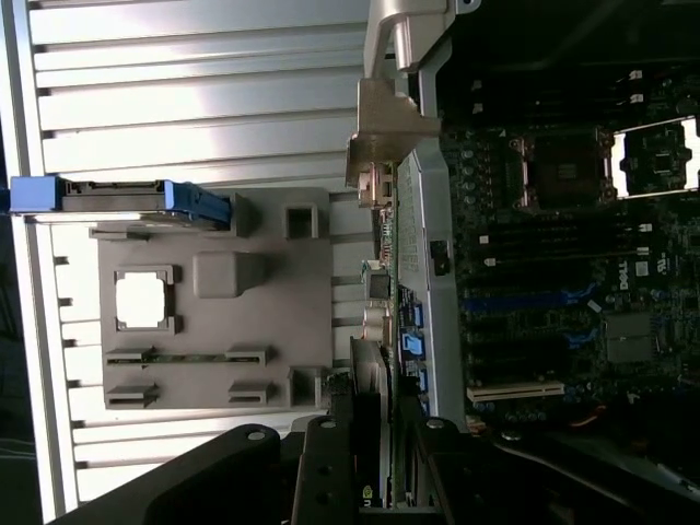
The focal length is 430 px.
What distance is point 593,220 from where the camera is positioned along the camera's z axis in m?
0.394

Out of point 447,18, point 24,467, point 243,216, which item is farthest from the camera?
point 24,467

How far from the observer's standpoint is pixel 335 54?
40.4 centimetres

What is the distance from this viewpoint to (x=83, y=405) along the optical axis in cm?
41.4

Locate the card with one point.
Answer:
(377, 327)

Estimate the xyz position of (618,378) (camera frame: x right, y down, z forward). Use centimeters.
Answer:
(25.4, 10.4, 40.1)

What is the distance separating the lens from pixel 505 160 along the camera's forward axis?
1.282 feet

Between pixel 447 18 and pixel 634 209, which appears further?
pixel 634 209

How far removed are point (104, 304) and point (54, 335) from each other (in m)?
0.063

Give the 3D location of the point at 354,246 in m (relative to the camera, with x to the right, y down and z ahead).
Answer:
(0.006, -0.020, 0.411)

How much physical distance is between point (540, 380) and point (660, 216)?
18.9 centimetres

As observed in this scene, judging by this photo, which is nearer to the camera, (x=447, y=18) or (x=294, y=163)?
(x=447, y=18)

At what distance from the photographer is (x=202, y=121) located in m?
0.406

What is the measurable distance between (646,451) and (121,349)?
1.490 feet

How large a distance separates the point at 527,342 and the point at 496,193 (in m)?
0.141

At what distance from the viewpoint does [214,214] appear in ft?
1.070

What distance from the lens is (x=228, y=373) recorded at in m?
0.408

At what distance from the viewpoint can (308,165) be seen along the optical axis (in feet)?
1.337
